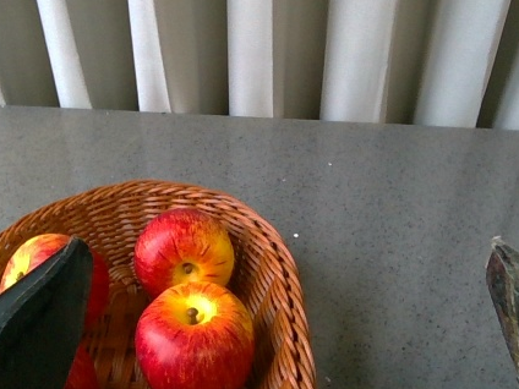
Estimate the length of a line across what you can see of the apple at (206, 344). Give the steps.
Actual size ≈ 6.9 cm
Opposite edges: (135, 344), (253, 344)
Size in pixels = 253 − 135 = 118 px
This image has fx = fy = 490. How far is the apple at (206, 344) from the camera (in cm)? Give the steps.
Distance from the camera = focal length × actual size / size in pixels = 490 × 6.9 / 118 = 28.7 cm
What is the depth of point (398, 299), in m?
0.409
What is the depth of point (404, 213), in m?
0.508
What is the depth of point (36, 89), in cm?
76.1
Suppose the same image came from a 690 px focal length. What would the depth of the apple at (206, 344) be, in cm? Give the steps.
Distance from the camera = focal length × actual size / size in pixels = 690 × 6.9 / 118 = 40.3 cm
